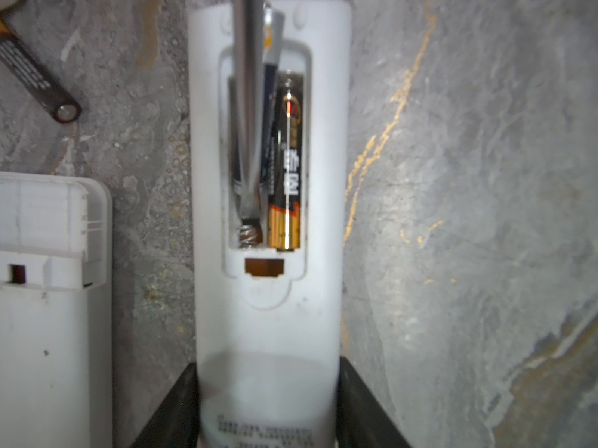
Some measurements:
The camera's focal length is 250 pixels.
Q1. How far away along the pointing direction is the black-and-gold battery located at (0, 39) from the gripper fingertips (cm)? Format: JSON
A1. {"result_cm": 4.6}

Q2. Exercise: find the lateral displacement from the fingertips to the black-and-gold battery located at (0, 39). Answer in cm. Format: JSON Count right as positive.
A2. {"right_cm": -9.1}

